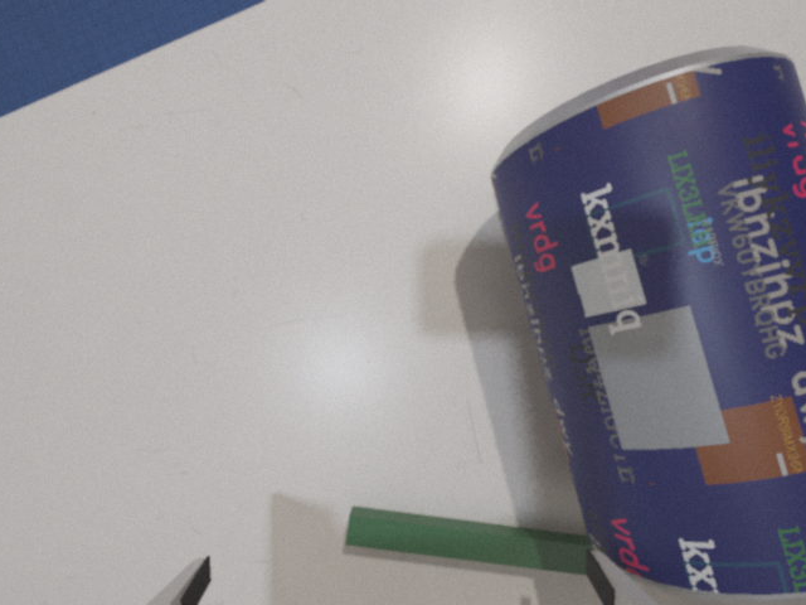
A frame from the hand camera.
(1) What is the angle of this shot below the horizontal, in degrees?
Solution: 86
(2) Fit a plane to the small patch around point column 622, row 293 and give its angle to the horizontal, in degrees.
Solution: 41
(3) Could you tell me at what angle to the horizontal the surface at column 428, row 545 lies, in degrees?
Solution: 0
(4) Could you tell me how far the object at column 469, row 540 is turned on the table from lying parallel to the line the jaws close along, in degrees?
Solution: 8
